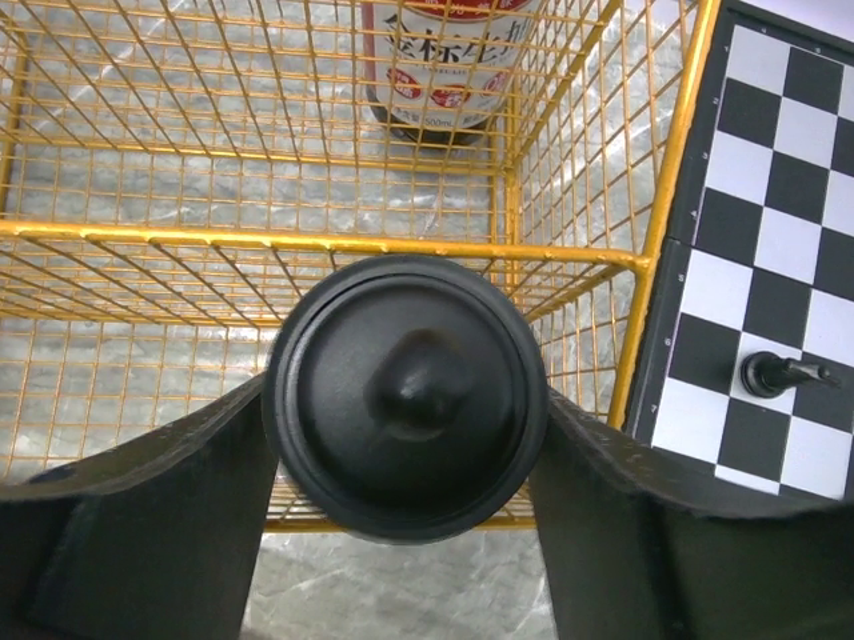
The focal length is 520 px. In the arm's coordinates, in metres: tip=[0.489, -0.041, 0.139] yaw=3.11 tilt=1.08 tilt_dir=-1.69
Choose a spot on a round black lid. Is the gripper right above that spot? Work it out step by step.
Round black lid: at (400, 335)
Where the gripper would land: (404, 385)
Offset right in the picture: about -0.005 m
Offset up in the picture: about 0.009 m
Picture right, in the arm's axes = (cos(yaw), sin(yaw)) = (cos(3.11), sin(3.11)) = (-1.000, 0.032)
Picture up, in the arm's axes = (-sin(yaw), cos(yaw)) = (-0.032, -1.000)
Move = offset right * picture right + offset up * picture up = -0.005 * (-1.000, 0.032) + 0.009 * (-0.032, -1.000) = (0.005, -0.009) m
Goal = tip + move = (0.489, -0.041) + (0.005, -0.009) = (0.494, -0.050) m
Distance to move = sqrt(0.005^2 + (-0.009)^2) = 0.010 m
Lined up (within 0.02 m)? 0.010 < 0.02, so yes
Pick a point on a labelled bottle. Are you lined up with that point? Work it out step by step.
Labelled bottle: at (447, 67)
Where the gripper would land: (404, 385)
Offset right in the picture: about 0.013 m
Offset up in the picture: about 0.107 m
Picture right, in the arm's axes = (cos(yaw), sin(yaw)) = (cos(3.11), sin(3.11)) = (-1.000, 0.032)
Picture up, in the arm's axes = (-sin(yaw), cos(yaw)) = (-0.032, -1.000)
Move = offset right * picture right + offset up * picture up = 0.013 * (-1.000, 0.032) + 0.107 * (-0.032, -1.000) = (-0.016, -0.107) m
Goal = tip + move = (0.489, -0.041) + (-0.016, -0.107) = (0.473, -0.148) m
Distance to move = sqrt((-0.016)^2 + (-0.107)^2) = 0.108 m
Lined up (within 0.02 m)? 0.108 >= 0.02, so no
